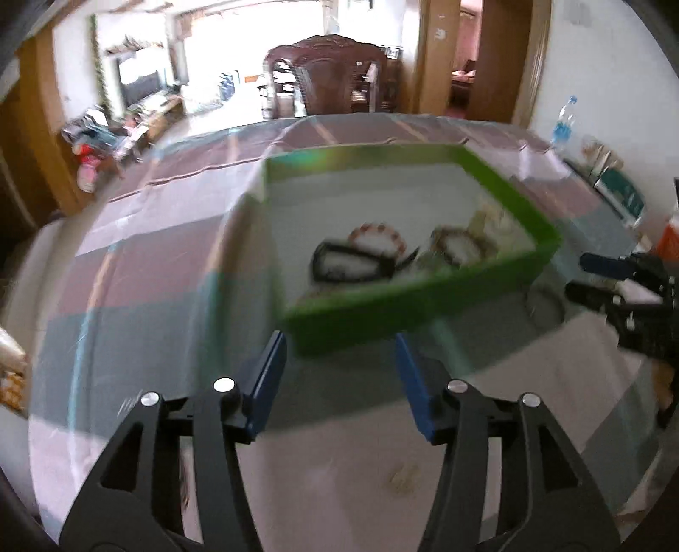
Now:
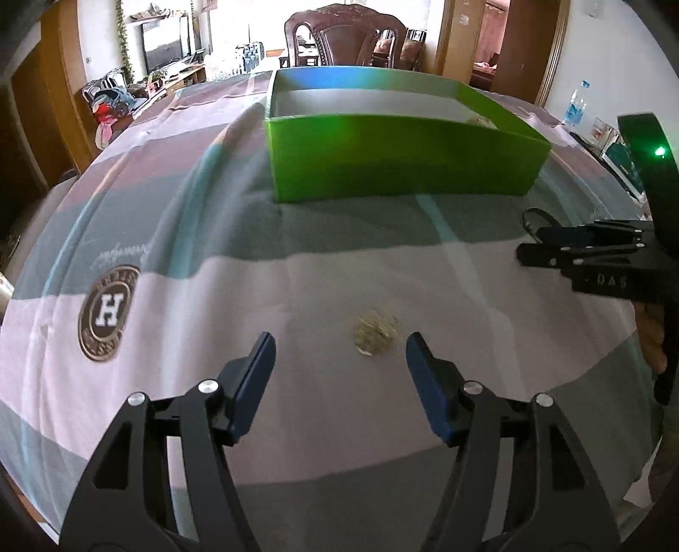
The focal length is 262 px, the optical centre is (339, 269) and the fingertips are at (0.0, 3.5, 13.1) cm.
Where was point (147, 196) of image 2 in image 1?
[151, 330]
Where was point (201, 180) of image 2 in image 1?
[210, 328]
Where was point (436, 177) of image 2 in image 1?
[448, 296]
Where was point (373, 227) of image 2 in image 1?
[394, 376]
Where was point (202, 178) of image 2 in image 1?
[210, 325]
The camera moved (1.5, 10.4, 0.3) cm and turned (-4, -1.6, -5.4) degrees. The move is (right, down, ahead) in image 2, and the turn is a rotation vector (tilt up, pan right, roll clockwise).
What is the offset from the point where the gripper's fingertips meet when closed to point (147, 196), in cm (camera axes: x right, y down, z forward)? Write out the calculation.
Match in image 1: (151, 330)
Lens distortion: too large to triangulate
Depth ≈ 21.1 cm
Right of the camera ≈ -20.0 cm
Down from the camera ≈ -7.6 cm
Offset = (right, down, depth) − fingertips = (-20.0, -7.6, 21.1) − (0.0, 3.5, 13.1) = (-20.0, -11.1, 8.0) cm
Between the fingers? no
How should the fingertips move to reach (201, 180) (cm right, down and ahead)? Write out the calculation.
Match in image 1: (210, 328)
Lens distortion: too large to triangulate
Depth ≈ 20.2 cm
Right of the camera ≈ -12.4 cm
Down from the camera ≈ -8.0 cm
Offset = (right, down, depth) − fingertips = (-12.4, -8.0, 20.2) − (0.0, 3.5, 13.1) = (-12.4, -11.5, 7.1) cm
Between the fingers? no
